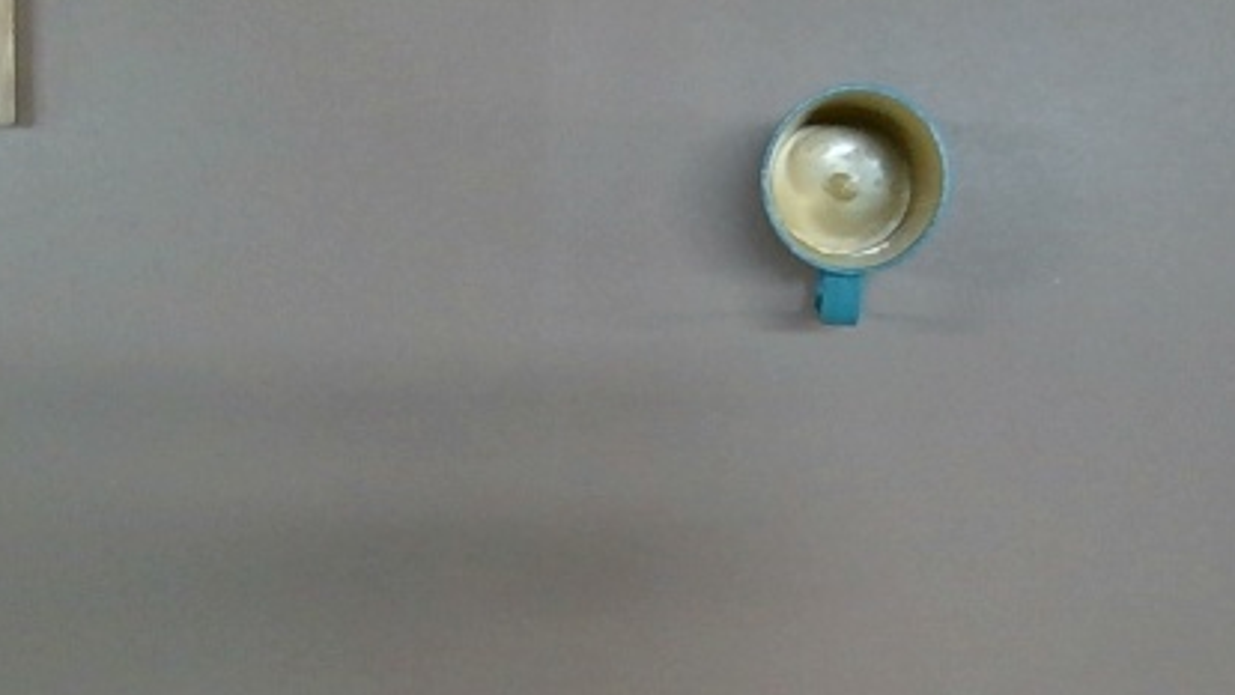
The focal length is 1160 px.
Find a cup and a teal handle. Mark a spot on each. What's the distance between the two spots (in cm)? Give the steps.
Cup: pixel (851, 165), depth ≈ 60.0 cm
Teal handle: pixel (839, 287), depth ≈ 57.2 cm
Difference across the image ≈ 6.6 cm
Depth difference = 60.0 − 57.2 = 2.8 cm
Distance = √(difference across the image² + depth difference²) = √(6.6² + 2.8²) = 7.2 cm
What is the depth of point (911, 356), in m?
0.612
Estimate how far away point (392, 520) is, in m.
0.624
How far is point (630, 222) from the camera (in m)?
0.604
